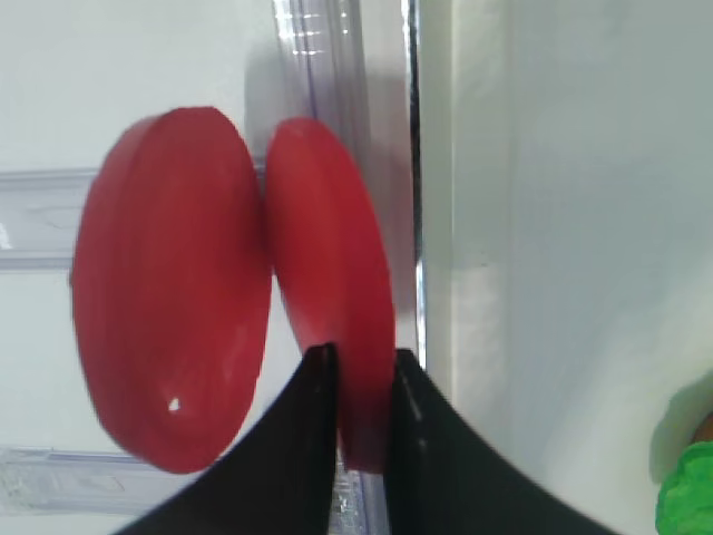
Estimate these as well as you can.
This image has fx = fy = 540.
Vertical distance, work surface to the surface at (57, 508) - 0.0 centimetres
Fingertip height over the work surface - 5.7 centimetres
